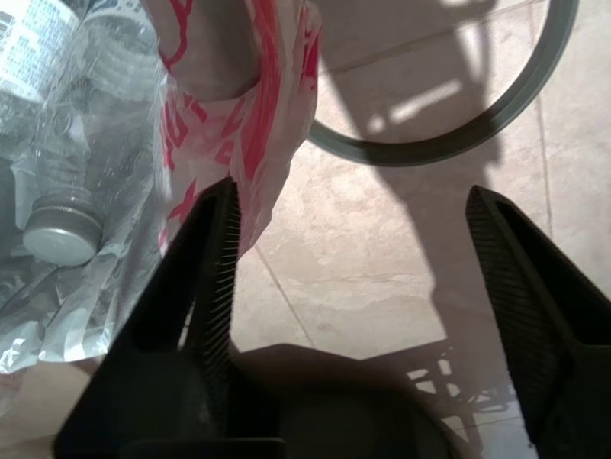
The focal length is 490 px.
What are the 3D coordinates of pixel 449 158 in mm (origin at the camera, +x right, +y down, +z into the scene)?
(139, -69, 473)

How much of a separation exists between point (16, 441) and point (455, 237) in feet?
2.334

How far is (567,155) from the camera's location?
0.467 meters

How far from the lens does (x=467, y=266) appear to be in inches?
21.95

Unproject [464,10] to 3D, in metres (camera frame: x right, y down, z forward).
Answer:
(0.127, -0.176, 0.387)

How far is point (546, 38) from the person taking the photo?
399 millimetres

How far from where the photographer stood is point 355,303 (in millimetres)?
599

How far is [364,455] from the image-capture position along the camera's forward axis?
0.551 m

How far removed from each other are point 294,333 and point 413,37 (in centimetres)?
38.3

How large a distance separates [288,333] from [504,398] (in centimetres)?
33.4

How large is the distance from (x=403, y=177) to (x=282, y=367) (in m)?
0.319

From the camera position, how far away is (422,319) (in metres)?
0.608

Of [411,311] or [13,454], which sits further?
[13,454]

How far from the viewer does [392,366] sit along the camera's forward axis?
66.0 centimetres

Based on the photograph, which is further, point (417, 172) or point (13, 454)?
point (13, 454)

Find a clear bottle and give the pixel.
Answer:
(6, 41)

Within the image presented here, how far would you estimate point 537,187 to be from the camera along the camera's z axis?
49.0 centimetres

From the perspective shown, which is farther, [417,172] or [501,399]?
[501,399]
